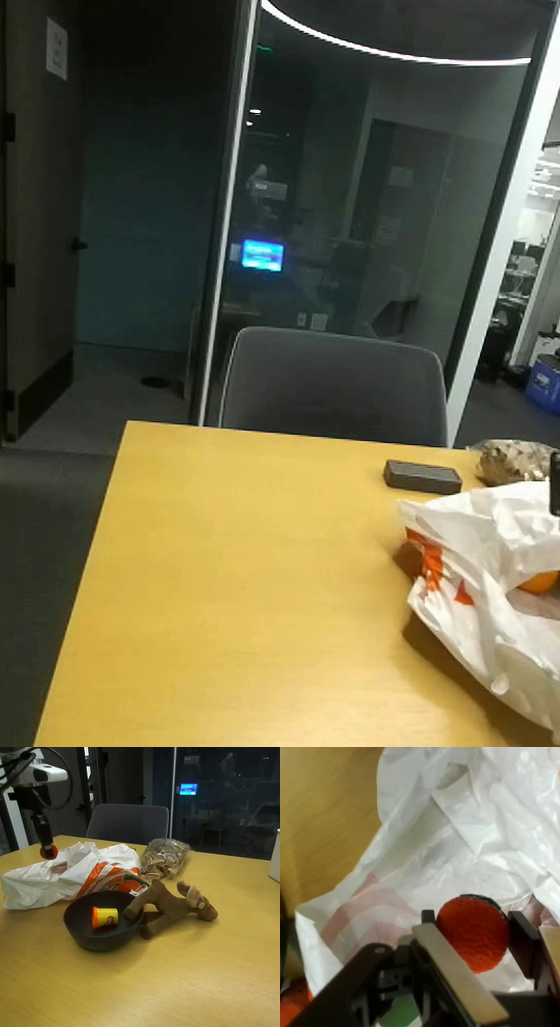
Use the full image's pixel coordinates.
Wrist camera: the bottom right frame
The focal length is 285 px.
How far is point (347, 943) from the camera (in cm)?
29.2
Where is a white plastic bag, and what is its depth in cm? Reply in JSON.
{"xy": [458, 860], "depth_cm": 28.4}
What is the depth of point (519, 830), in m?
0.234
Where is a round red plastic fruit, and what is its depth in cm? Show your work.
Location: (476, 936)
Endpoints: (452, 899), (501, 959)
Size in pixels = √((501 − 452)² + (959 − 899)²) = 77 px
Actual size ≈ 4.2 cm
Distance = focal length × actual size / size in pixels = 285 × 4.2 / 77 = 15.5 cm
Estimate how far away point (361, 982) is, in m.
0.093
